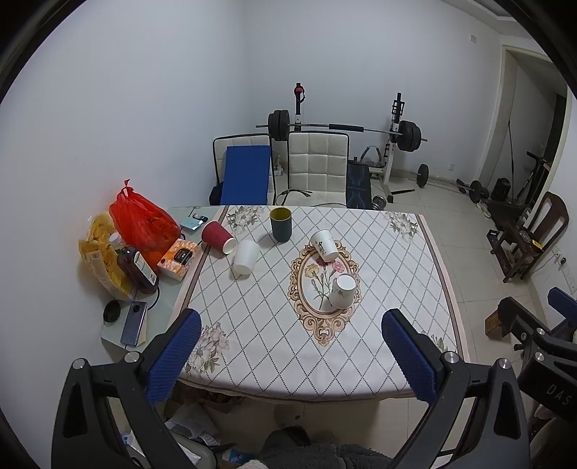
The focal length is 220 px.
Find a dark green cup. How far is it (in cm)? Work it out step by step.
Location: (280, 224)
Edge pixels: (279, 206), (285, 242)
Apparent span = √((285 − 279)² + (242 − 206)²) = 36 px
Actual span ≈ 12.5 cm
Distance = focal length × actual span / apparent span = 220 × 12.5 / 36 = 76.4 cm
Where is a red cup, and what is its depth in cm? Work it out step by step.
Location: (217, 237)
Edge pixels: (211, 247), (226, 230)
Apparent span = √((226 − 211)² + (247 − 230)²) = 23 px
Actual span ≈ 7.7 cm
Distance = focal length × actual span / apparent span = 220 × 7.7 / 23 = 73.7 cm
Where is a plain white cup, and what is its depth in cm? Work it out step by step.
Location: (245, 257)
Edge pixels: (239, 276), (251, 239)
Apparent span = √((251 − 239)² + (276 − 239)²) = 39 px
Actual span ≈ 12.1 cm
Distance = focal length × actual span / apparent span = 220 × 12.1 / 39 = 68.3 cm
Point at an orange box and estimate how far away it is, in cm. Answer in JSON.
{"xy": [179, 260], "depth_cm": 65.9}
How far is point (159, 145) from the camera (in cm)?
80.0
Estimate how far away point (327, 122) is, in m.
2.139
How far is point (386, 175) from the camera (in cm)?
223.9
